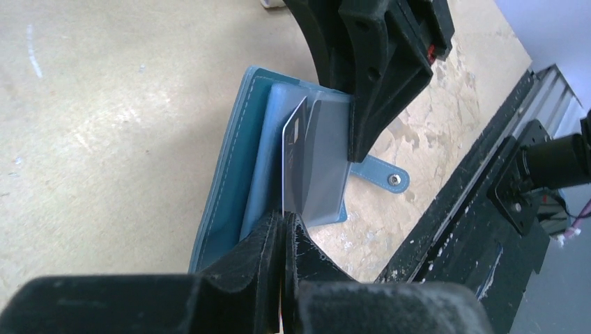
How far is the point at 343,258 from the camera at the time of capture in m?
0.24

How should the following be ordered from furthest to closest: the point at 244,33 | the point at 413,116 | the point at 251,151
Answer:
the point at 413,116 > the point at 244,33 > the point at 251,151

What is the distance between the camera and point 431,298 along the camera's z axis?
3.1 centimetres

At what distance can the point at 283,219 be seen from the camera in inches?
4.94

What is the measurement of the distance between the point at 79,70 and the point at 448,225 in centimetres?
34.8

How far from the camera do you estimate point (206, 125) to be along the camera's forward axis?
8.66 inches

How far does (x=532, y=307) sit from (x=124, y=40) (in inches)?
18.36

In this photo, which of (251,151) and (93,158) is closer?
(251,151)

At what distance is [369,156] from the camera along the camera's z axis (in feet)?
0.82

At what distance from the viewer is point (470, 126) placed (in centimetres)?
38.6

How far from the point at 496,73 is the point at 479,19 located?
0.319 ft

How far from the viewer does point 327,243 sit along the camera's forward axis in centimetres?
24.1

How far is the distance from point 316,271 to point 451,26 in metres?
0.17

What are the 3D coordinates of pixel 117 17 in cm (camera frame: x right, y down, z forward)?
(-12.9, -10.7, 21.1)

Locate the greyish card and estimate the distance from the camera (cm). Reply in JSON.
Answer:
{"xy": [298, 163], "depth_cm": 15.9}

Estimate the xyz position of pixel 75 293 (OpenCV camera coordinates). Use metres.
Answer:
(-0.024, 0.013, 0.031)

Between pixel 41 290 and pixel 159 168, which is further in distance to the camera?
pixel 159 168

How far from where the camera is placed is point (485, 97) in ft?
1.39
